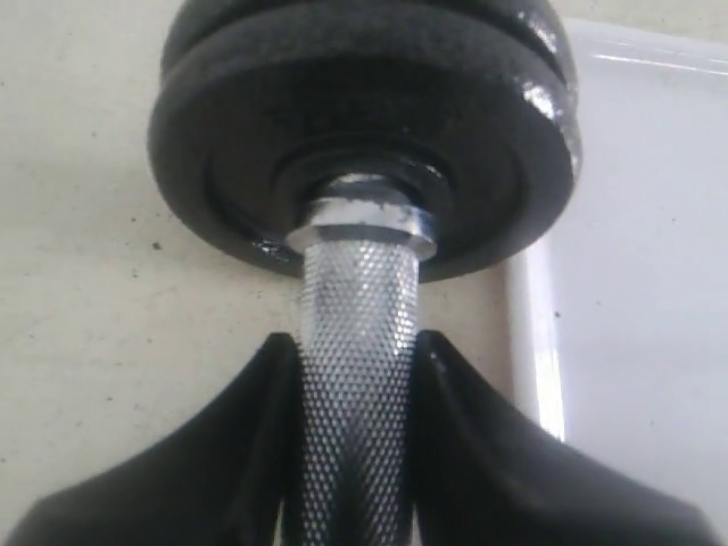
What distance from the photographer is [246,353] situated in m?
0.148

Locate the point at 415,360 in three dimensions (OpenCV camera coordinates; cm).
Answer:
(1.0, 2.1, 10.5)

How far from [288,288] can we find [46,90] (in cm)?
8.9

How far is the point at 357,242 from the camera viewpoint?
10.3 cm

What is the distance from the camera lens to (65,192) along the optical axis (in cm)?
15.3

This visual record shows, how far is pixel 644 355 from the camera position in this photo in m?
0.172

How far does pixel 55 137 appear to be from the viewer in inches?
6.20

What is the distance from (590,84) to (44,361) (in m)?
0.188

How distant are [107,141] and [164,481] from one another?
0.119 meters

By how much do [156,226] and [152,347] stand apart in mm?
33

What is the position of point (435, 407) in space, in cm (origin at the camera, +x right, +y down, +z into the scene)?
(1.2, 2.7, 9.5)

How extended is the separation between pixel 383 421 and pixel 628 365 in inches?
4.13

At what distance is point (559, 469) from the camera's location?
0.231 ft

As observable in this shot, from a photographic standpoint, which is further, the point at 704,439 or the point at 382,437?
the point at 704,439

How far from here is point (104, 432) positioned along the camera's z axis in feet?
0.452

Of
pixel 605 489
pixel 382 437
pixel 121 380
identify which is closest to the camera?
pixel 605 489

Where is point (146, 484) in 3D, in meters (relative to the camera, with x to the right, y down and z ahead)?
(-0.025, 0.028, 0.066)

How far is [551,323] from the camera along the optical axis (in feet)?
0.560

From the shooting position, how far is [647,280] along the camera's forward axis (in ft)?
0.590

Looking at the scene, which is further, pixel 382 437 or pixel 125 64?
pixel 125 64

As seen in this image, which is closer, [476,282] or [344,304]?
[344,304]

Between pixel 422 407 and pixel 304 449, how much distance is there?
0.022 metres

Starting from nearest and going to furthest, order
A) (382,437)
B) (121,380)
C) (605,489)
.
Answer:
(605,489) < (382,437) < (121,380)
